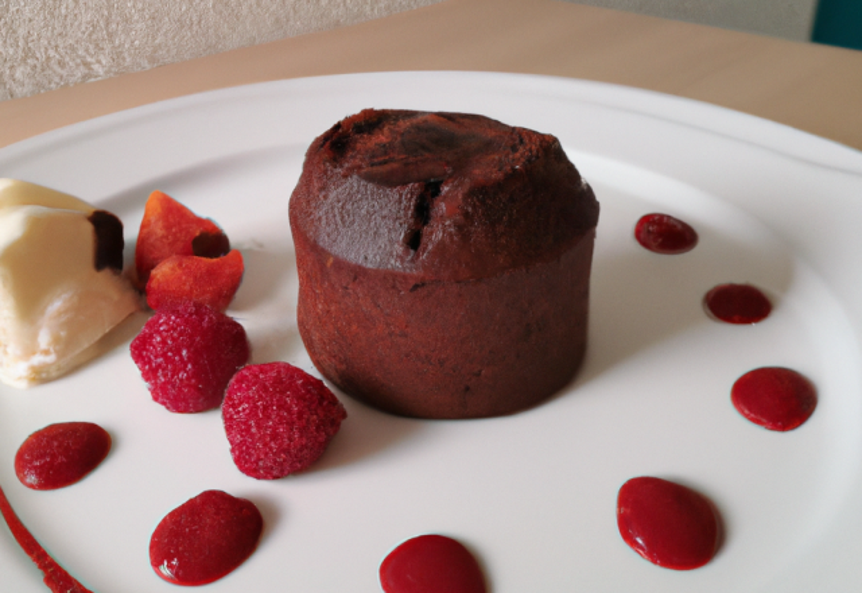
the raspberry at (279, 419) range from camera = 22.6 cm.
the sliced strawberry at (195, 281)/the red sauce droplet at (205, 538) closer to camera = The red sauce droplet.
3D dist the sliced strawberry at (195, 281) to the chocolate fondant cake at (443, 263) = 7.8 cm.
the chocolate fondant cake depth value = 22.2 cm.
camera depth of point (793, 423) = 23.6 cm.
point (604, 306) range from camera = 27.3 cm.
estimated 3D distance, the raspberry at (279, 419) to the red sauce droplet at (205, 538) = 2.7 cm.
